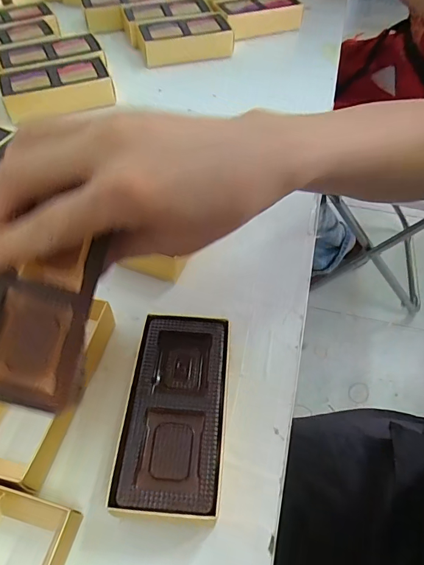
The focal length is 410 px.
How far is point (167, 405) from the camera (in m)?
0.228
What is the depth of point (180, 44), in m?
0.501
